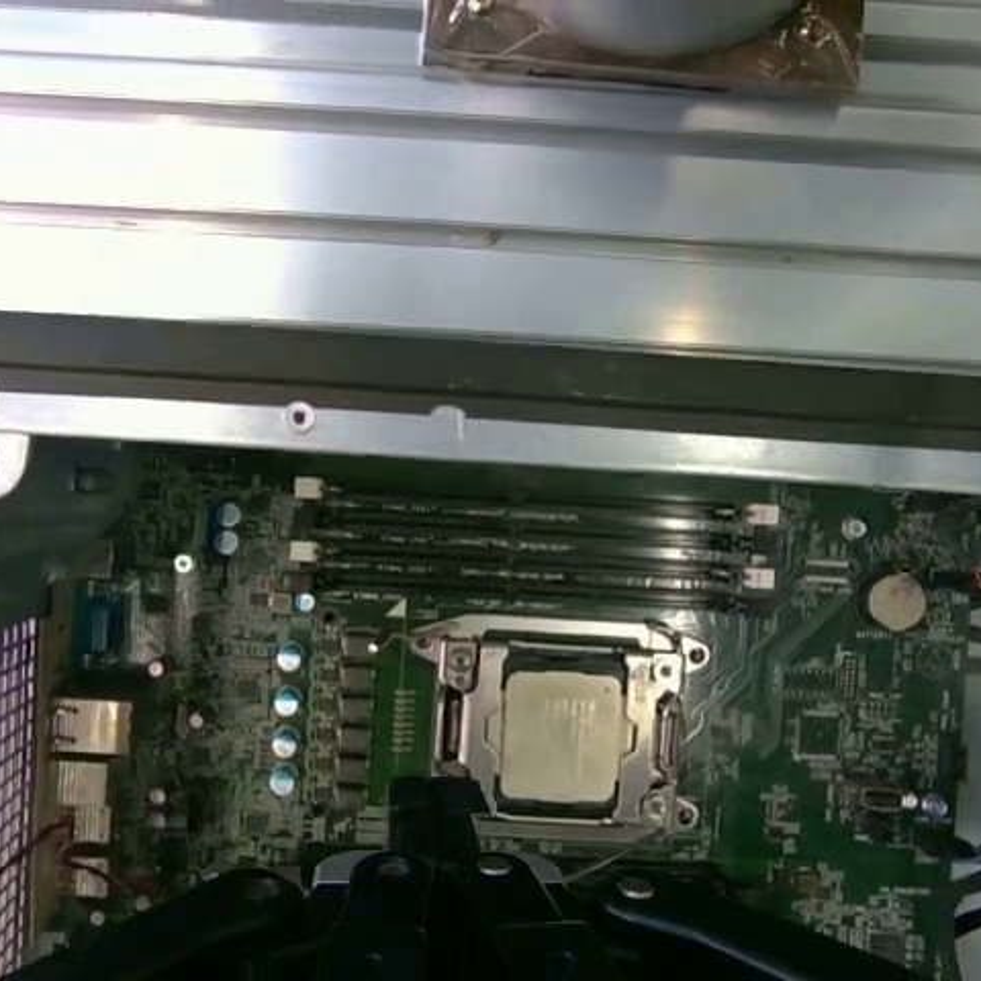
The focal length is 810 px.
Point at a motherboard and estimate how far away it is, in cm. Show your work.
Location: (697, 673)
Edges: (51, 693), (960, 727)
Apparent size = √((960 - 51)² + (727 - 693)²) = 910 px
True size ≈ 31.0 cm
Distance from the camera = focal length × true size / apparent size = 810 × 31.0 / 910 = 27.6 cm
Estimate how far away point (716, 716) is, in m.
0.281
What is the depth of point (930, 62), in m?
0.303
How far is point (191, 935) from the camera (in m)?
0.098
